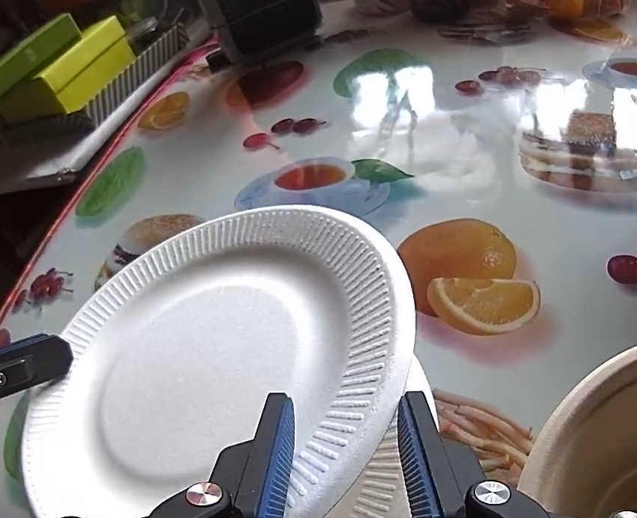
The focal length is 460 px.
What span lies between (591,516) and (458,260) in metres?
0.141

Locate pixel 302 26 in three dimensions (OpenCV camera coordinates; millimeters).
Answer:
(-20, -253, 454)

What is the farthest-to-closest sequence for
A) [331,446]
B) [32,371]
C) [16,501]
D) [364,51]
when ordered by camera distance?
[364,51] → [16,501] → [32,371] → [331,446]

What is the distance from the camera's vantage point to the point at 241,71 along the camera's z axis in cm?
47.5

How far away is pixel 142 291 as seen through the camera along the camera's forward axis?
19.8cm

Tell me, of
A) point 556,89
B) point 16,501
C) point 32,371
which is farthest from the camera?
point 556,89

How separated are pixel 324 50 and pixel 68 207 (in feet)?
1.013

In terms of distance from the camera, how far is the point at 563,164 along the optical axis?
24.9 cm

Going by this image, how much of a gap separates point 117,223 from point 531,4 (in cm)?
43.2

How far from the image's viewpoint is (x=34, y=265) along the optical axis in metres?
0.374

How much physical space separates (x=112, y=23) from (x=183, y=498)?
26.62 inches

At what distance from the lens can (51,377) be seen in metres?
0.169

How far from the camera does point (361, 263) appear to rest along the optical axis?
0.503 feet

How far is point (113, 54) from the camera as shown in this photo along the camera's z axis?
1.882 ft

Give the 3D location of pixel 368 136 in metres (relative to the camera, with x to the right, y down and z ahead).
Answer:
(0.035, -0.088, 0.321)

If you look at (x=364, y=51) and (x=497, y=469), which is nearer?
(x=497, y=469)

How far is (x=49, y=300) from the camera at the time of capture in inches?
13.01

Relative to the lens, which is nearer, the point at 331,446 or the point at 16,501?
the point at 331,446

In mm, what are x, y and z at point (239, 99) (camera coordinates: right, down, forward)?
(-78, -156, 427)

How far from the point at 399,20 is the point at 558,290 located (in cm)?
37.3

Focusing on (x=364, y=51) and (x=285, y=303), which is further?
(x=364, y=51)

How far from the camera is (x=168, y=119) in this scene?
17.82 inches
